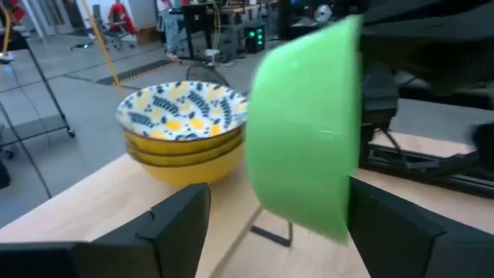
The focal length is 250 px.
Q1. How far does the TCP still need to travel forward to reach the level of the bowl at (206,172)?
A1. Around 9.2 centimetres.

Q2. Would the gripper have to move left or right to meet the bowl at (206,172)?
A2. Left.

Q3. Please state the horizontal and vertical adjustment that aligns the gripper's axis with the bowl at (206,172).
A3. 4.6 centimetres to the left; 4.1 centimetres down.

